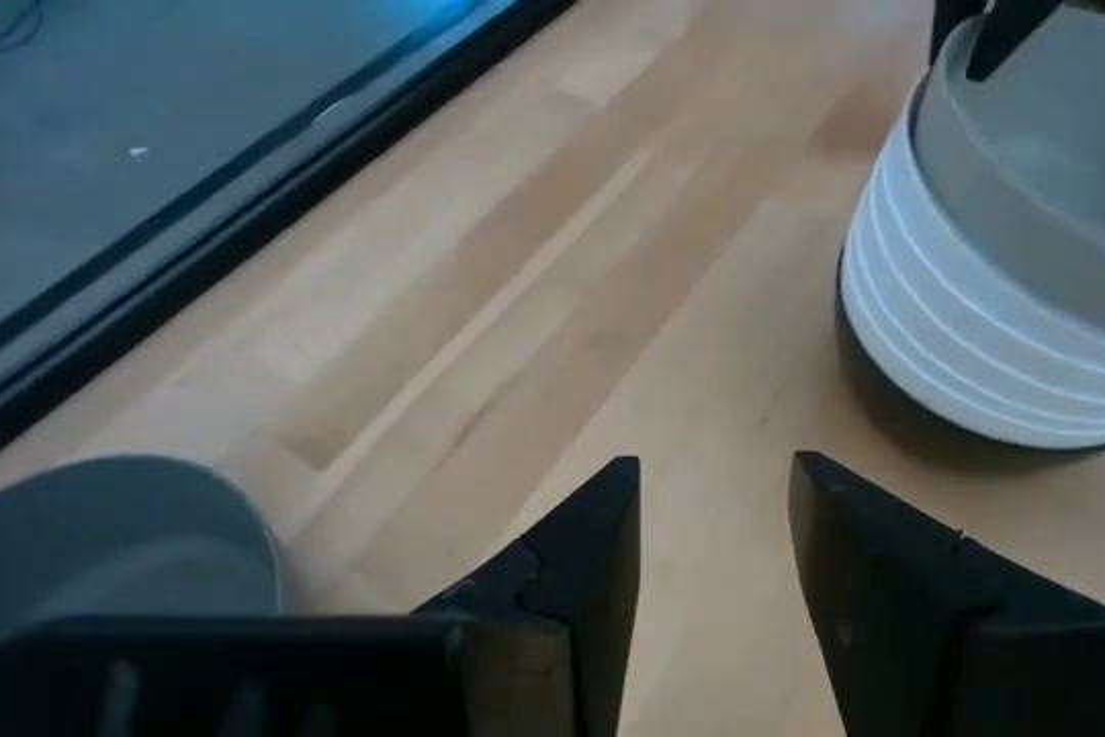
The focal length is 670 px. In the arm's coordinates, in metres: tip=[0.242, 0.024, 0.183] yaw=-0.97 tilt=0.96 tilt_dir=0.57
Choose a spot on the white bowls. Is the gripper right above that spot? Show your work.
White bowls: pixel (1007, 379)
Going straight down, the gripper lands at: (649, 699)
Error right in the picture ≈ 0.130 m
Error up in the picture ≈ 0.095 m
Picture right, in the arm's axes = (cos(yaw), sin(yaw)) = (cos(-0.97), sin(-0.97)) = (0.565, -0.825)
Picture up, in the arm's axes = (-sin(yaw), cos(yaw)) = (0.825, 0.565)
Move = error right × picture right + error up × picture up = 0.130 × (0.565, -0.825) + 0.095 × (0.825, 0.565) = (0.152, -0.054) m
New position = tip + move = (0.242, 0.024) + (0.152, -0.054) = (0.394, -0.030) m
Distance to move = √(0.152² + (-0.054)²) = 0.161 m
Lined up (within 0.02 m)? 0.161 ≥ 0.02, so no
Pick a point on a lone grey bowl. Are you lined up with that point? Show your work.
Lone grey bowl: pixel (107, 543)
Going straight down, the gripper lands at: (649, 699)
Error right in the picture ≈ -0.235 m
Error up in the picture ≈ 0.055 m
Picture right, in the arm's axes = (cos(yaw), sin(yaw)) = (cos(-0.97), sin(-0.97)) = (0.565, -0.825)
Picture up, in the arm's axes = (-sin(yaw), cos(yaw)) = (0.825, 0.565)
Move = error right × picture right + error up × picture up = -0.235 × (0.565, -0.825) + 0.055 × (0.825, 0.565) = (-0.087, 0.225) m
New position = tip + move = (0.242, 0.024) + (-0.087, 0.225) = (0.155, 0.249) m
Distance to move = √((-0.087)² + 0.225²) = 0.241 m
Lined up (within 0.02 m)? 0.241 ≥ 0.02, so no
